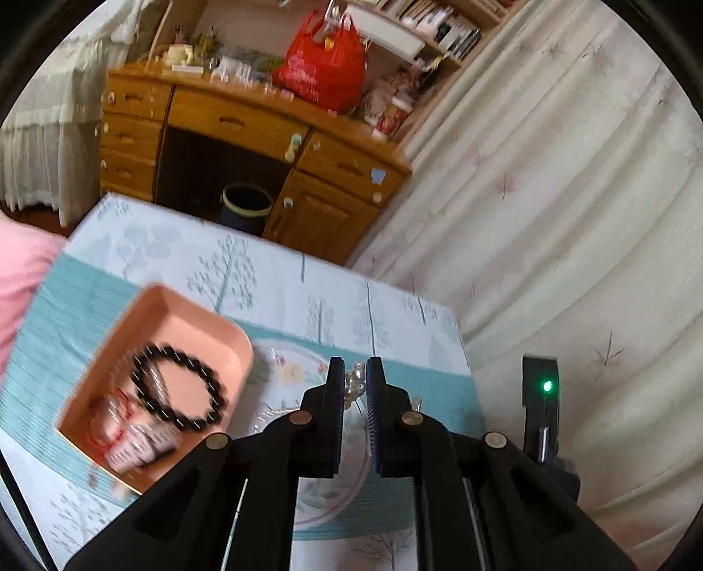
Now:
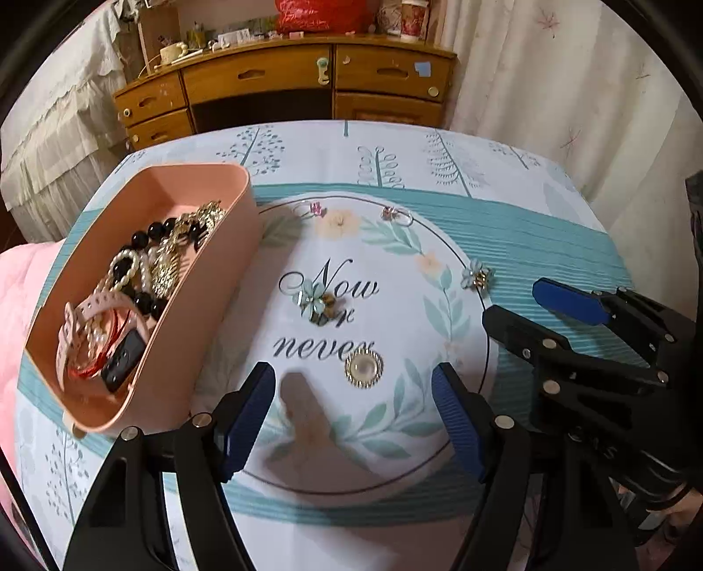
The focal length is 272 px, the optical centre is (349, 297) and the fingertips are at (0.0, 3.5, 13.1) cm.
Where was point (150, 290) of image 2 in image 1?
[167, 404]
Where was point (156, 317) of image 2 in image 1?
[180, 429]
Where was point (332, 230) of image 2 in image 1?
[287, 379]
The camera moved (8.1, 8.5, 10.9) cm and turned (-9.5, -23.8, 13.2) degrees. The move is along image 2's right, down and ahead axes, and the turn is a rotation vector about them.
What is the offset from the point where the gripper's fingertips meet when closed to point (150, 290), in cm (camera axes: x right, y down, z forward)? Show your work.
In image 1: (167, 404)
Lens distortion: large, but it has little effect on this depth
With the camera's turn undone = (167, 404) rotated by (9.5, 23.8, -13.2) degrees = (323, 363)
Shift in x = 323 - 150 = 173 px
Pixels from centre = 323 - 349 = -26 px
Depth = (focal length × move right - pixels from centre × move ahead) / shift = (272 × 8.1 - (-26) × 10.9) / 173 = (2203.2 - (-283.4)) / 173 = 2486.6 / 173 = 14.4 cm
Right of the camera ≈ -13.1 cm
Down from the camera ≈ -0.4 cm
From the fingertips = (right, down, depth) - fingertips = (-13.1, -0.4, 14.4) - (0.0, 3.5, 13.1) = (-13.1, -3.9, 1.3) cm
Is that point where the fingertips would close? no
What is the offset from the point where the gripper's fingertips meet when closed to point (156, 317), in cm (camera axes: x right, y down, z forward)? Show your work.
In image 1: (180, 429)
Lens distortion: large, but it has little effect on this depth
With the camera's turn undone = (180, 429) rotated by (9.5, 23.8, -13.2) degrees = (338, 381)
Shift in x = 338 - 156 = 182 px
Pixels from centre = 338 - 349 = -11 px
Depth = (focal length × move right - pixels from centre × move ahead) / shift = (272 × 8.1 - (-11) × 10.9) / 182 = (2203.2 - (-119.9)) / 182 = 2323.1 / 182 = 12.8 cm
Right of the camera ≈ -11.2 cm
Down from the camera ≈ 1.2 cm
From the fingertips = (right, down, depth) - fingertips = (-11.2, 1.2, 12.8) - (0.0, 3.5, 13.1) = (-11.2, -2.3, -0.3) cm
Is that point where the fingertips would close? no
